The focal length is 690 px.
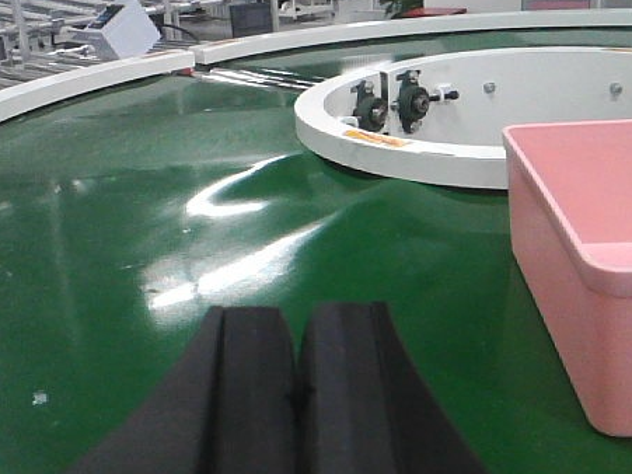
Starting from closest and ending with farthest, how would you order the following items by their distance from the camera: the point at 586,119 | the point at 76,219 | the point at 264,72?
the point at 76,219 → the point at 586,119 → the point at 264,72

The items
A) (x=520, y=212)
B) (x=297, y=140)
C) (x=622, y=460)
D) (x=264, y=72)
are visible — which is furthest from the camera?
(x=264, y=72)

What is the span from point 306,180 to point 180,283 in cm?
23.4

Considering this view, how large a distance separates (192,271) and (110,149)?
0.393 m

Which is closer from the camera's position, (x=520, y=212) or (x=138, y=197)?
(x=520, y=212)

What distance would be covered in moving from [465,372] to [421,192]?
28.4cm

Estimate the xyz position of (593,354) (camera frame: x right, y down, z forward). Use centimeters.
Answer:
(13.4, 5.6, 34.8)

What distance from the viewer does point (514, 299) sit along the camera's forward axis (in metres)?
0.480

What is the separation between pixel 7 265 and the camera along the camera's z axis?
574 millimetres

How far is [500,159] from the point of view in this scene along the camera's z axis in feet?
2.089

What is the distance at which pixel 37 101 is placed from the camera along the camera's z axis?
3.649ft

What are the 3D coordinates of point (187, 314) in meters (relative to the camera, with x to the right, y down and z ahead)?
(-0.089, 0.054, 0.485)

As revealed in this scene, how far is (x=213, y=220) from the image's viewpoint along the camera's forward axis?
2.087 feet

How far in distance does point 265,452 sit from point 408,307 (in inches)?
15.68

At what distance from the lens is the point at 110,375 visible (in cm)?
42.5

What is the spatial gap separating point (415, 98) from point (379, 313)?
1.021m

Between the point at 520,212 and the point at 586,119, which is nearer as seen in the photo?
the point at 520,212

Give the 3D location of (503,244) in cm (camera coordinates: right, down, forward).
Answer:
(14.8, 0.5, 55.6)

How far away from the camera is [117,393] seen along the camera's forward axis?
1.339 feet

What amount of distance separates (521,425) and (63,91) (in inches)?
40.08

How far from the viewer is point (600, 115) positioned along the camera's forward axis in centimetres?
111.6

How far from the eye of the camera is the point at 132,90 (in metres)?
1.207

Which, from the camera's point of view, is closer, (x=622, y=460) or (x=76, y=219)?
(x=622, y=460)
